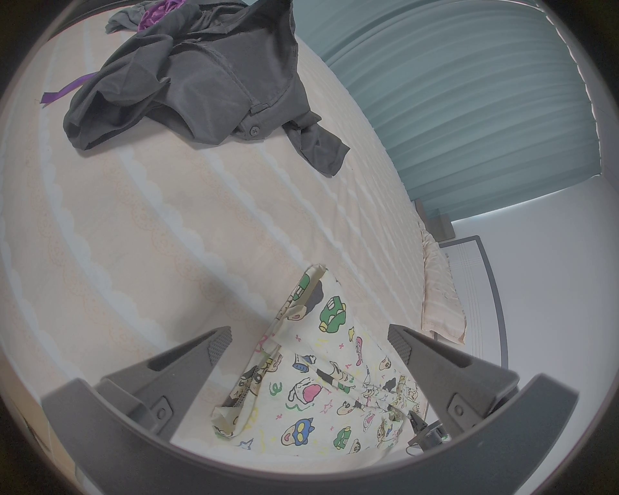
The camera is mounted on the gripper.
point (222, 115) depth estimate = 13.5 centimetres
point (329, 194) camera depth = 29.5 centimetres
point (163, 206) vs point (374, 221) closest = point (163, 206)
point (224, 173) camera distance = 16.3 centimetres
point (331, 262) depth (from camera) = 25.4 centimetres
